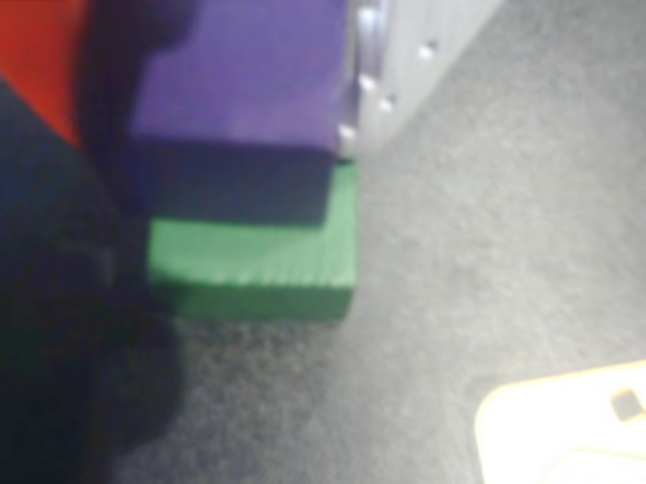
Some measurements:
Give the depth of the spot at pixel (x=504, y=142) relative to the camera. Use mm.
The camera is 61 millimetres from the spot at pixel (x=504, y=142).
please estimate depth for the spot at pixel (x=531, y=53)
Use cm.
The depth is 6.3 centimetres.
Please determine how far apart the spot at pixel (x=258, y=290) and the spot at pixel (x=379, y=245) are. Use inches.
About 0.5 inches apart.
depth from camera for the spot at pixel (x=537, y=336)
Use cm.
Roughly 5.6 centimetres.
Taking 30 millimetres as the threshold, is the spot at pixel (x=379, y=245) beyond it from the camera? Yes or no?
Yes.
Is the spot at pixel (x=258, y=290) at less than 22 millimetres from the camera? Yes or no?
No.
